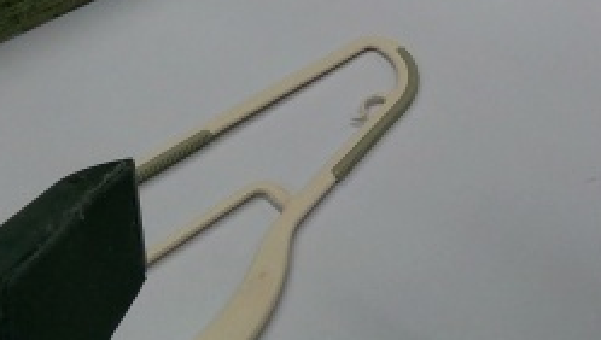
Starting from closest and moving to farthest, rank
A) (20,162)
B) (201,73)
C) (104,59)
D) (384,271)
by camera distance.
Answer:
1. (384,271)
2. (20,162)
3. (201,73)
4. (104,59)

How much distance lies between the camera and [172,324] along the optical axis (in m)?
0.21

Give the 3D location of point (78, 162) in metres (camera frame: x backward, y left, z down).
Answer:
(-0.290, 0.119, -0.004)

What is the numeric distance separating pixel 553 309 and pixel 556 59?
0.565ft

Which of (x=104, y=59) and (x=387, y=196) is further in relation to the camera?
(x=104, y=59)

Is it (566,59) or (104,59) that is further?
(104,59)

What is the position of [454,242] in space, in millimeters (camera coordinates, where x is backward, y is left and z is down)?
(-215, -64, 30)

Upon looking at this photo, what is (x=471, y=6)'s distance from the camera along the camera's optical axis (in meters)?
0.36

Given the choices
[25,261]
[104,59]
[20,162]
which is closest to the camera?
[25,261]

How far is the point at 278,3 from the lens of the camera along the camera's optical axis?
400mm

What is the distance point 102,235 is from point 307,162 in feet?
0.61

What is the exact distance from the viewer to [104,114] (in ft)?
1.05

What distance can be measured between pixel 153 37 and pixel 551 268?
308 mm

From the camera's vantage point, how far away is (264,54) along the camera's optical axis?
0.35 meters

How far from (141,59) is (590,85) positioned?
0.930 feet

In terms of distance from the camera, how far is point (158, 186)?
26.7 cm

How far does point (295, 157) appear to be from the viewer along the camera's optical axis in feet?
0.88

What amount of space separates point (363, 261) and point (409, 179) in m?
0.05

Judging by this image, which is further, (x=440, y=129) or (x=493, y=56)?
(x=493, y=56)

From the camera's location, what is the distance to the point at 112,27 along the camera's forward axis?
0.41 m

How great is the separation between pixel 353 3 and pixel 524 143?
0.19 m

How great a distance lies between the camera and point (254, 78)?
0.33 metres

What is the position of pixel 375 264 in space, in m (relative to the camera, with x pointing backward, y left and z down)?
(-0.214, -0.031, 0.038)
